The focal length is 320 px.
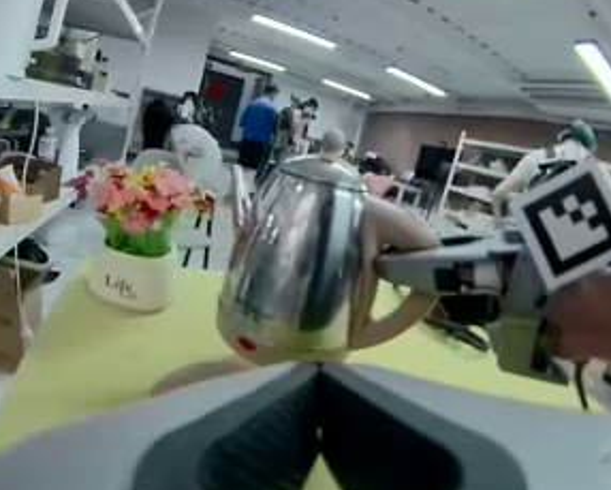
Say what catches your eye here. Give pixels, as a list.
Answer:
- kettle (295, 262)

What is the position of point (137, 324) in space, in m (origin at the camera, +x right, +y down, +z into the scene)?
(-0.216, 0.106, 0.391)

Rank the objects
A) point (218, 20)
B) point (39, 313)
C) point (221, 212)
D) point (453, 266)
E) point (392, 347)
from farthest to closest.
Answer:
1. point (218, 20)
2. point (221, 212)
3. point (39, 313)
4. point (392, 347)
5. point (453, 266)

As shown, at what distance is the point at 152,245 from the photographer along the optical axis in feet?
1.35

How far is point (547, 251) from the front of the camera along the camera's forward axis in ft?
0.59

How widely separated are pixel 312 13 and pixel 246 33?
127.8 cm

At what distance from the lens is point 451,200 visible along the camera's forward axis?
16.588 feet

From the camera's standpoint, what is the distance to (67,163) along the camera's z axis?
124.2 cm

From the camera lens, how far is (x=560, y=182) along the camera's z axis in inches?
6.77

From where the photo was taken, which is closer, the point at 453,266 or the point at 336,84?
the point at 453,266

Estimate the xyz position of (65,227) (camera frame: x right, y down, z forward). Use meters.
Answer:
(-1.411, -0.070, 1.641)

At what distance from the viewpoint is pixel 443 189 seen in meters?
5.05

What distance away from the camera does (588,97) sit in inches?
123.28

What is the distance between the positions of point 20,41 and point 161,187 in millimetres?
548

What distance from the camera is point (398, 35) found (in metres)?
3.80

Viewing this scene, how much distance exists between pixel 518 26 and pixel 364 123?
3020 mm

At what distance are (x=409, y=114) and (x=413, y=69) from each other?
0.82 metres
